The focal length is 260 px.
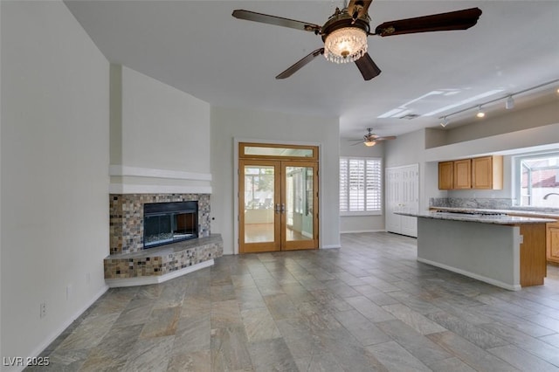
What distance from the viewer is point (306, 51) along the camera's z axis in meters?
3.41

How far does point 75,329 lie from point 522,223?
18.5 feet

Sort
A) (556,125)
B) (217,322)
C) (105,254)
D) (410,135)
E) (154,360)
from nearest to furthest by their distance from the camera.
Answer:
(154,360) → (217,322) → (105,254) → (556,125) → (410,135)

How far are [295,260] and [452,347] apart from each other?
3140mm

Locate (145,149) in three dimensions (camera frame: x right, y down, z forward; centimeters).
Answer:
(-211, -57, 416)

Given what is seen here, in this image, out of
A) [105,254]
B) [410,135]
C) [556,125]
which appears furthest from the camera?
[410,135]

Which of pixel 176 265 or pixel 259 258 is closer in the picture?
pixel 176 265

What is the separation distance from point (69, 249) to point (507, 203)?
8.44 meters

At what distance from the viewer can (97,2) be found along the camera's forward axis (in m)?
2.55

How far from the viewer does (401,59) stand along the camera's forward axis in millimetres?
3611

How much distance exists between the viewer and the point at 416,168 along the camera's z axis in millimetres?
7805

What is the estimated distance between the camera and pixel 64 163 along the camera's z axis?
262cm

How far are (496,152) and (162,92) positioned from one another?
276 inches

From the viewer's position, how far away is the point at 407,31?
6.81ft

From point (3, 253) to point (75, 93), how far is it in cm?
182

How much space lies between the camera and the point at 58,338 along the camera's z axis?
2.45 meters

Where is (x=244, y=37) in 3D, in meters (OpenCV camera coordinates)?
(-0.42, -1.75, 3.12)

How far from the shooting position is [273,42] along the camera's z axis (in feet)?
10.5

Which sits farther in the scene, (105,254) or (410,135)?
(410,135)

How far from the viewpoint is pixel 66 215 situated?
106 inches

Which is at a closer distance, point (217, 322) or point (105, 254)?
point (217, 322)

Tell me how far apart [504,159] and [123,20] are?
797 centimetres

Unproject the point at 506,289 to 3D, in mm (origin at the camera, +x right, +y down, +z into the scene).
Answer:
(3193, 1458, 3721)
